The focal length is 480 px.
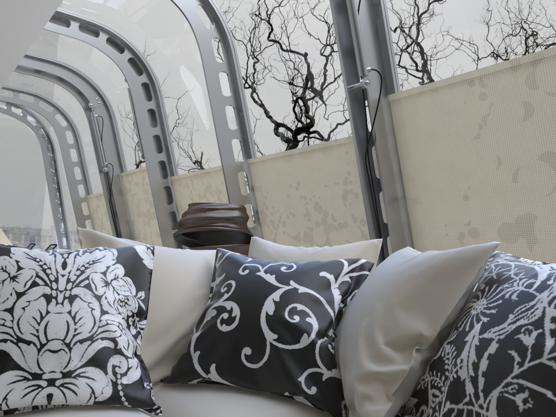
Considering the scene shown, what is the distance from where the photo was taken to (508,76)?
2.44 meters

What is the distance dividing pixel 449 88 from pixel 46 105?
709cm

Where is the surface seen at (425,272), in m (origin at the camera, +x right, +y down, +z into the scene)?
(0.39, 0.17, 1.26)

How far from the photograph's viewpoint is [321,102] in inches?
141

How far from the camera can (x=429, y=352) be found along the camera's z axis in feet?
3.95

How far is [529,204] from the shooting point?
2.49 meters

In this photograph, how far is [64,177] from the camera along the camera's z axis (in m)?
8.94

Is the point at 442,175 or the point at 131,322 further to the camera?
the point at 442,175

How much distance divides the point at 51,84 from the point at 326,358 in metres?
6.99

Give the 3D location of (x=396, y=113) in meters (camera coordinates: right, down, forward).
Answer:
(0.74, -0.59, 3.00)

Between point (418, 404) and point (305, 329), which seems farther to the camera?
point (305, 329)

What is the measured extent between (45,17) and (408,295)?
4.29 metres

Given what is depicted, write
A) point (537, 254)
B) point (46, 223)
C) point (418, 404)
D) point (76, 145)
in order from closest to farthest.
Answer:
point (418, 404), point (537, 254), point (76, 145), point (46, 223)

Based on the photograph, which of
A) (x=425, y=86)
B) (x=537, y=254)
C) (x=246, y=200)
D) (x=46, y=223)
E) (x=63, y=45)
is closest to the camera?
(x=537, y=254)

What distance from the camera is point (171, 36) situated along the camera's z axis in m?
4.80

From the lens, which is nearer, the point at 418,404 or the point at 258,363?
the point at 418,404

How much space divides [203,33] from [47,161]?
6078mm

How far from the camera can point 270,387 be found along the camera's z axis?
1.36 metres

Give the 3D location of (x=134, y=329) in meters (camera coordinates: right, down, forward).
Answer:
(-0.42, 0.36, 1.41)

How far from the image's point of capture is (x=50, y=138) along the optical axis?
8.94 metres

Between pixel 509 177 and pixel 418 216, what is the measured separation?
628 millimetres

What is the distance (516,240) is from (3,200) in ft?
29.7

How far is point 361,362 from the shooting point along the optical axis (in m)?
1.21
